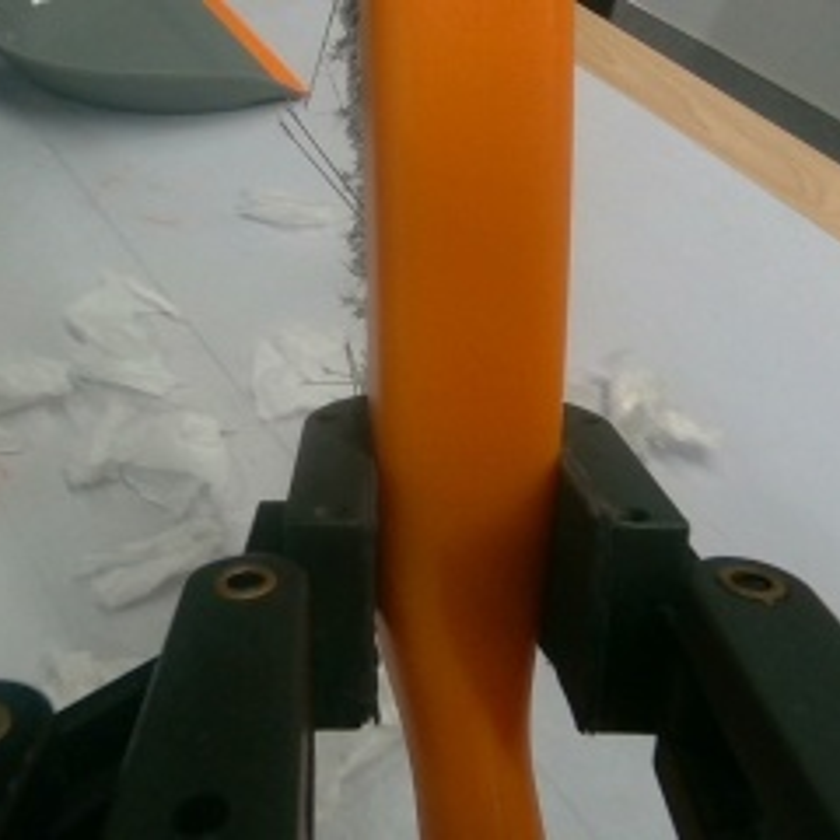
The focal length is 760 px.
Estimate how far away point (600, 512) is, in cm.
7.7
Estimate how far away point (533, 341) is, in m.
0.084
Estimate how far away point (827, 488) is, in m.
0.286
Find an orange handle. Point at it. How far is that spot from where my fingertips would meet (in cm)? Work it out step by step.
Where the fingertips would meet: pixel (443, 477), depth ≈ 11.2 cm
Orange handle: pixel (463, 61), depth ≈ 7.7 cm
Ahead = object depth − fingertip depth = 7.7 − 11.2 = -3.5 cm
Right of the fingertips ≈ -0.1 cm
Down from the fingertips ≈ -4.5 cm
Straight-line distance = √(ahead² + right² + down²) = √((-3.5)² + (-0.1)² + (-4.5)²) = 5.7 cm
